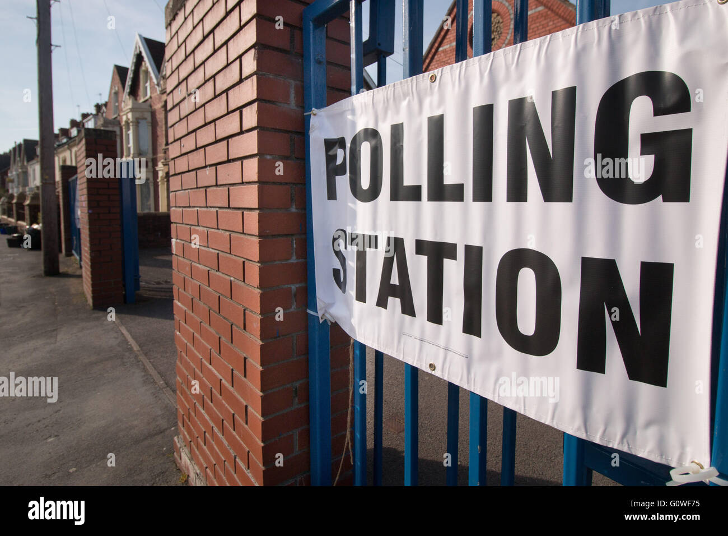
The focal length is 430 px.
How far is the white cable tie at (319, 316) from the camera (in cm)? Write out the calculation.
Opposite edges: (306, 312), (334, 321)
Physical size ~ 10.9 cm
Size in pixels = sqrt((334 - 306)**2 + (321 - 312)**2) = 29 px
Distance from the camera = focal length * physical size / size in pixels = 430 * 10.9 / 29 = 161.6 cm
